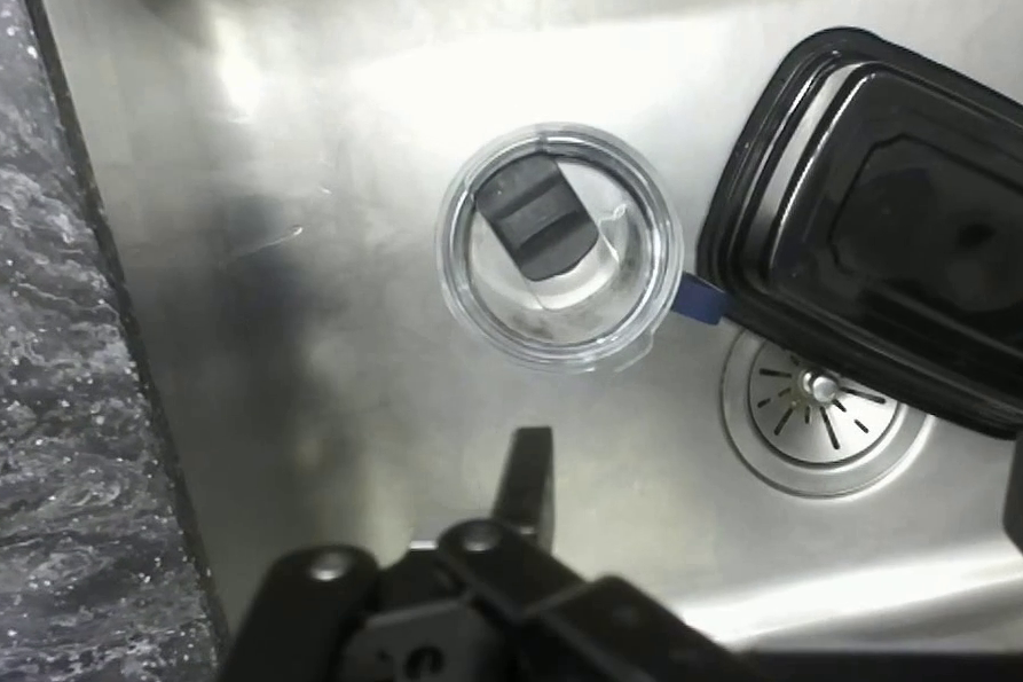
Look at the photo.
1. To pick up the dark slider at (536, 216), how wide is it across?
0.033m
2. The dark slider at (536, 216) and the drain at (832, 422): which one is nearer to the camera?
the dark slider
